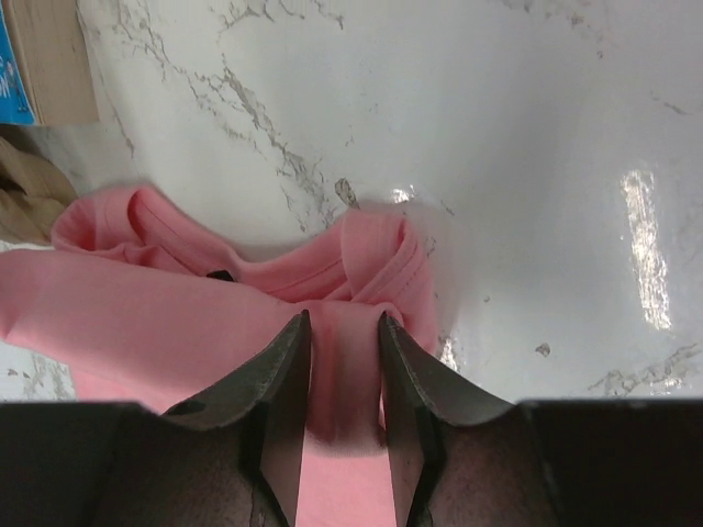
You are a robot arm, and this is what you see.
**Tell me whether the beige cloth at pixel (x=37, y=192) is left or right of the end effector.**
Left

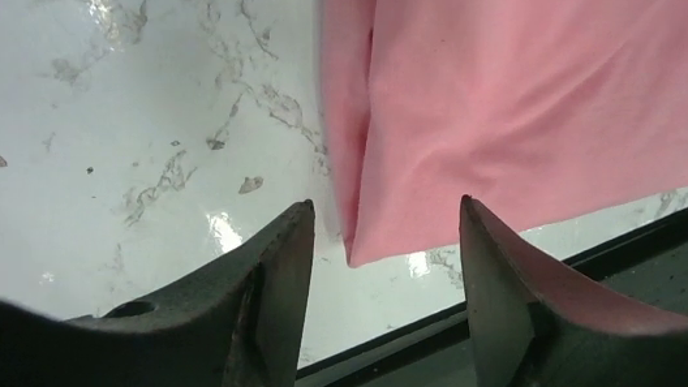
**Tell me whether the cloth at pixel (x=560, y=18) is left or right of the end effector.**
Right

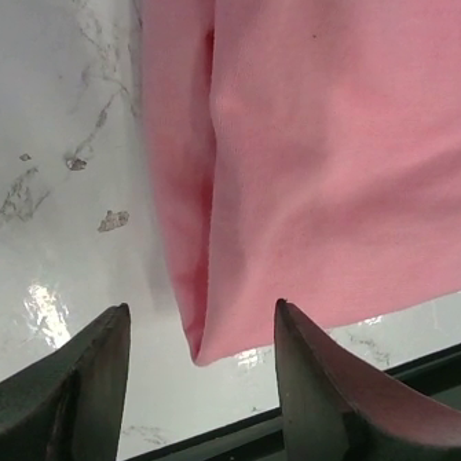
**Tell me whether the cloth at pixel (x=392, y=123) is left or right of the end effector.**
Right

